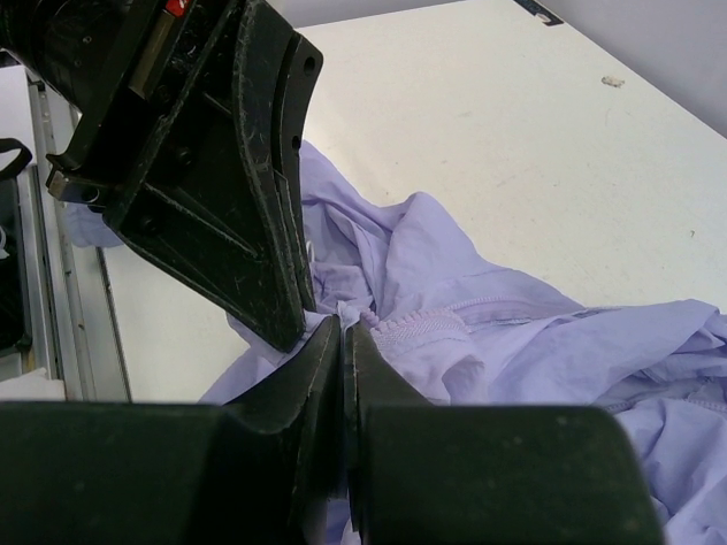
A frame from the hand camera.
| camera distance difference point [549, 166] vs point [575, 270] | 8.4 centimetres. |
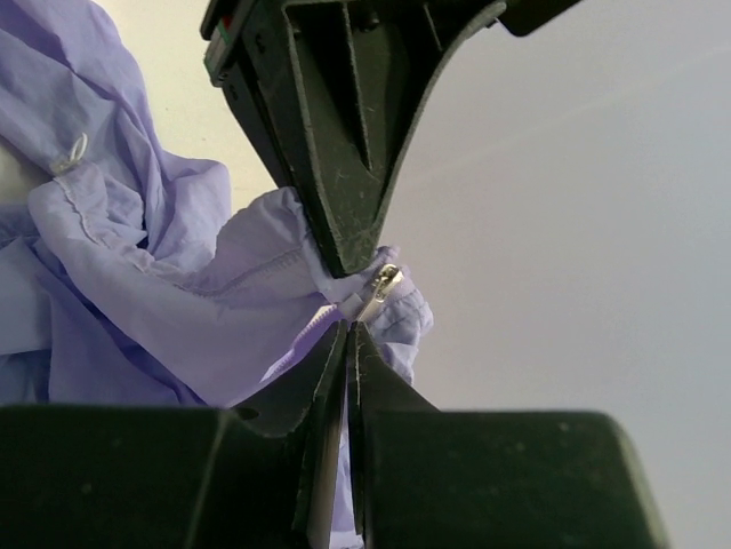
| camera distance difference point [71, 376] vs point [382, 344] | 7.7 centimetres. |
